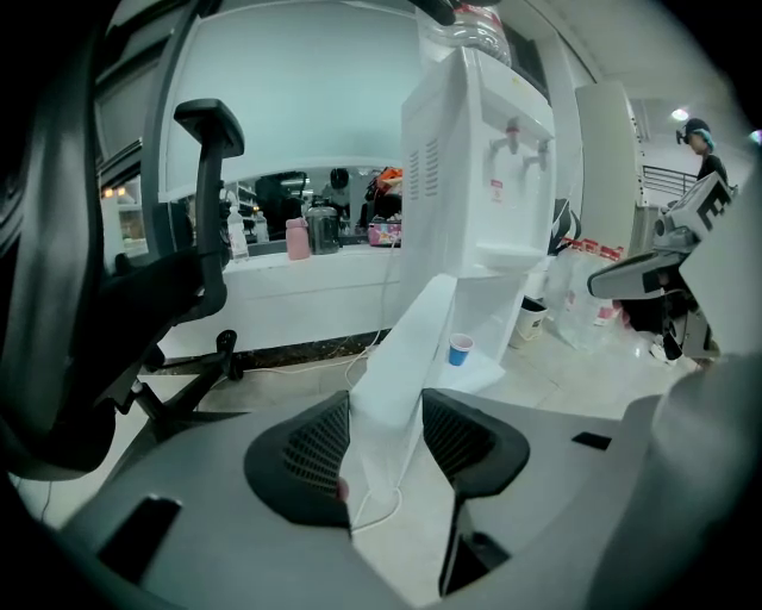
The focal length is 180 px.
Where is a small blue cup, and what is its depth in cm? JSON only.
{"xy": [460, 350], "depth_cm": 47.3}
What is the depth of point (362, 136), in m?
0.628
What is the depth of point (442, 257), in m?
0.328
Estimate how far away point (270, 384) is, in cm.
51.4
